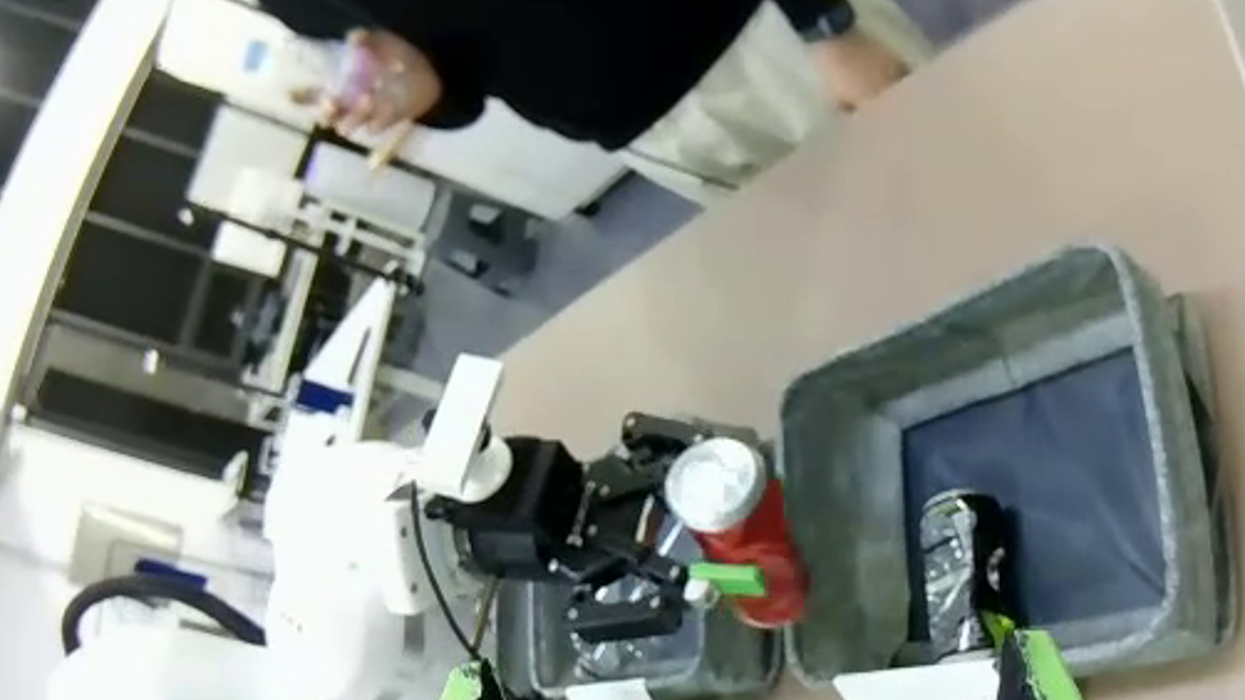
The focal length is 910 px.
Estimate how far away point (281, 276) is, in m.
4.862
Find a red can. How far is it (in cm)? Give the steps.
Position in the image: (720, 487)
Edge pixels: (707, 557), (784, 508)
Span in the image = √((784 - 707)² + (557 - 508)²) = 91 px
Real span ≈ 4.7 cm
Depth = focal length · real span / span in the image = 910 · 4.7 / 91 = 47.0 cm
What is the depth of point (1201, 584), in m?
0.409
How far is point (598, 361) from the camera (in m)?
1.115
